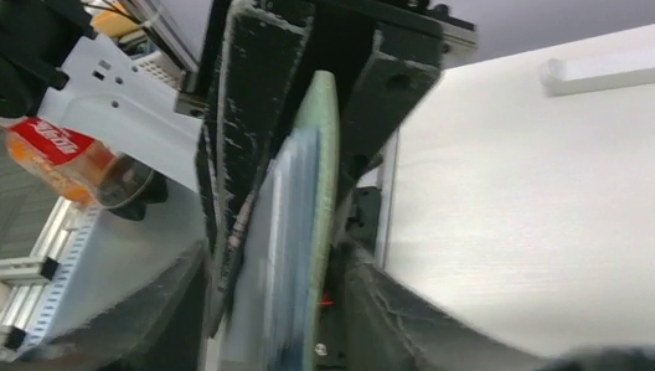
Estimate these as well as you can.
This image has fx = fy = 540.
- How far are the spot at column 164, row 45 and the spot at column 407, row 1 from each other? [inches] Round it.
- 25 inches
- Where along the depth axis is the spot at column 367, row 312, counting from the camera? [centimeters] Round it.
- 9 centimeters
